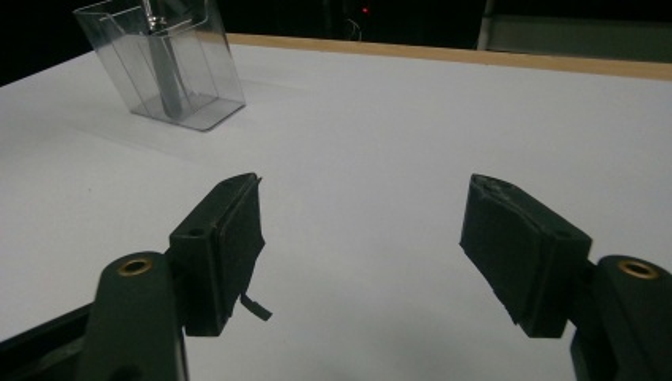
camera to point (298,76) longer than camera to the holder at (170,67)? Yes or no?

yes

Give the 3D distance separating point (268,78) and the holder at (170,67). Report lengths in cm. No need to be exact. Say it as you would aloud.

thirteen centimetres

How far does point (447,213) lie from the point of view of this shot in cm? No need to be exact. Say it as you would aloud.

twenty-one centimetres

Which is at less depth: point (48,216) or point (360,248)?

point (360,248)

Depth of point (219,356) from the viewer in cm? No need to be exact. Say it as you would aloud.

sixteen centimetres

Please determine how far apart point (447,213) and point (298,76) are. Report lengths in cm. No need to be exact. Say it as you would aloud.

twenty-five centimetres

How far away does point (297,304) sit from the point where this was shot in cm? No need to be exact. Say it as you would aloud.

seventeen centimetres

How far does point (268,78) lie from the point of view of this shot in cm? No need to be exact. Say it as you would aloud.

forty centimetres

